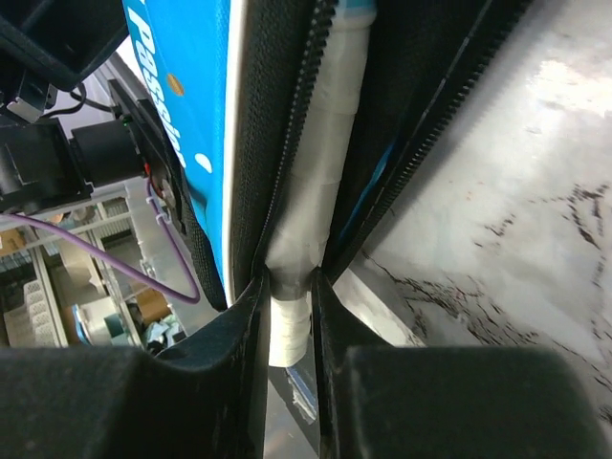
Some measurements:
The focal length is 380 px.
Q1. Tell me how far into the scene the point at (251,151) sits, measured from the camera.
A1. About 9.7 cm

Q2. Estimate the distance that separates the point at (539,137) and the point at (583,367).
A2. About 5.5 cm

Q3. Say which is more distant from the camera: the point at (572,160) or the point at (421,229).
A3. The point at (421,229)

Q4. depth of the point at (518,223)
A4. About 8.8 cm

